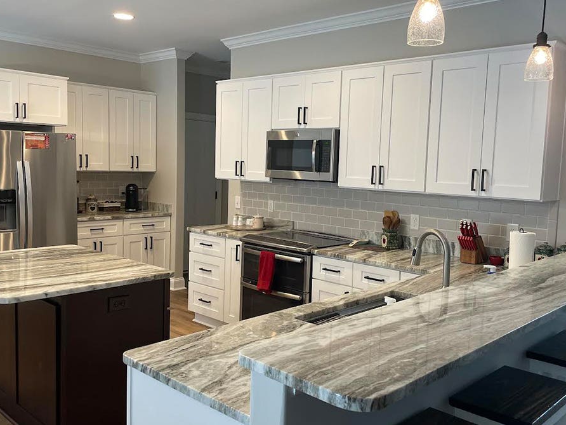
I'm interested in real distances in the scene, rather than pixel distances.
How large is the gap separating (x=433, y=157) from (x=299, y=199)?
1.57m

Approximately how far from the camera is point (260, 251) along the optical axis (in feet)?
14.4

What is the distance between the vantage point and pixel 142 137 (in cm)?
633

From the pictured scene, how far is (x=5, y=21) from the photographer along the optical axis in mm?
4994

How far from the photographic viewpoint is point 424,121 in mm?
3770

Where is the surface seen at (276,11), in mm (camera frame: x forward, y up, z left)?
(4352, 1615, 48)

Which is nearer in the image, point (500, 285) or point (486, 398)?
point (486, 398)

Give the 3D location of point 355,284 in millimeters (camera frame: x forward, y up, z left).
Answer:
(3820, -506, -508)

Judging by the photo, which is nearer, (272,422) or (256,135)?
(272,422)

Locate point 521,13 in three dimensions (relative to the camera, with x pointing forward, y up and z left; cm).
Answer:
(356, 131, -157)

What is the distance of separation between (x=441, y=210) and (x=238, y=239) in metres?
1.68

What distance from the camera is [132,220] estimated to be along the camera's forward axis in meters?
5.95

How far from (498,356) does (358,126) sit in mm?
2420

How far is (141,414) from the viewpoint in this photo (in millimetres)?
1843

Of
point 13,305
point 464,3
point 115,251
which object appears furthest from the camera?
point 115,251

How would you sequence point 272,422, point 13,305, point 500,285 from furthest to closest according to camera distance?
point 13,305
point 500,285
point 272,422

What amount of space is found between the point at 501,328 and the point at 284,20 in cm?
371

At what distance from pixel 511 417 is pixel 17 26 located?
17.6ft

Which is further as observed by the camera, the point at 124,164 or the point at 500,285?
the point at 124,164

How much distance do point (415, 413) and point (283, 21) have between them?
380 cm

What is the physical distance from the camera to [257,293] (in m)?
4.46

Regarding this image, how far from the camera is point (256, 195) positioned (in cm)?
537

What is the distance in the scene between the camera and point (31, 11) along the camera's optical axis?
4.64m
